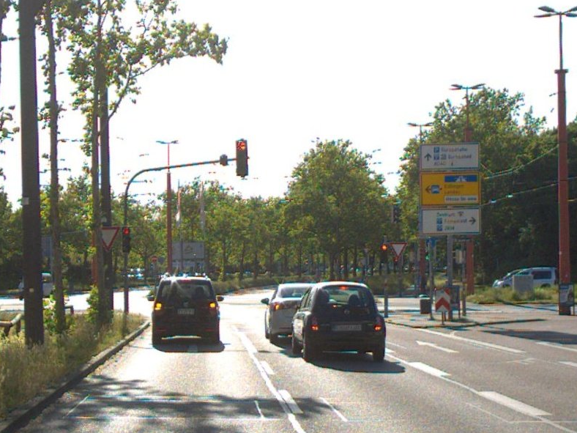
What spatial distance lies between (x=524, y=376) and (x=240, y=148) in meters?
19.9

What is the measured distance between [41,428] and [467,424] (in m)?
4.72

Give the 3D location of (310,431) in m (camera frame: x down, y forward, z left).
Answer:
(2.17, 12.45, -0.23)

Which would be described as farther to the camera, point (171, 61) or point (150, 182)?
point (150, 182)

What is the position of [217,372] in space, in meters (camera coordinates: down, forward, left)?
(2.58, 20.41, 1.23)

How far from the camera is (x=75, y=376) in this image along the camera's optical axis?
1753cm

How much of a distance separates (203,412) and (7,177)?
3.86 m

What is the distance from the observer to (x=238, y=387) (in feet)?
57.7

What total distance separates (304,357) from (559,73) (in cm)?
3087

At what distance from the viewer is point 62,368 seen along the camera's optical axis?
61.4ft

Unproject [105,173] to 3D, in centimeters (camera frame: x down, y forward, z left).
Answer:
(-125, 3581, 558)

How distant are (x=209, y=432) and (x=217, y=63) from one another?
2199 cm

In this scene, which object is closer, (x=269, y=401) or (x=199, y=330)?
(x=269, y=401)

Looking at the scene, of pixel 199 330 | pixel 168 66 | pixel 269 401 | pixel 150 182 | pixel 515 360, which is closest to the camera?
pixel 269 401

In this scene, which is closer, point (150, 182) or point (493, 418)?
point (493, 418)

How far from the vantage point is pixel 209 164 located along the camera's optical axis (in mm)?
38973

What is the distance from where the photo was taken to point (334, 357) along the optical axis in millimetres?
24625

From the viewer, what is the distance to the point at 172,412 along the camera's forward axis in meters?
14.1

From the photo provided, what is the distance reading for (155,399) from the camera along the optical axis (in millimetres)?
15625

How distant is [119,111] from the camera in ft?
111

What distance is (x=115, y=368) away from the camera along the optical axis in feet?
68.7

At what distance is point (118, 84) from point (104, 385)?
1742cm

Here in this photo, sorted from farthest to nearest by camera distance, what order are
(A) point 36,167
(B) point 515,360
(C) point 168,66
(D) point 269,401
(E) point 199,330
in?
(C) point 168,66, (E) point 199,330, (B) point 515,360, (A) point 36,167, (D) point 269,401
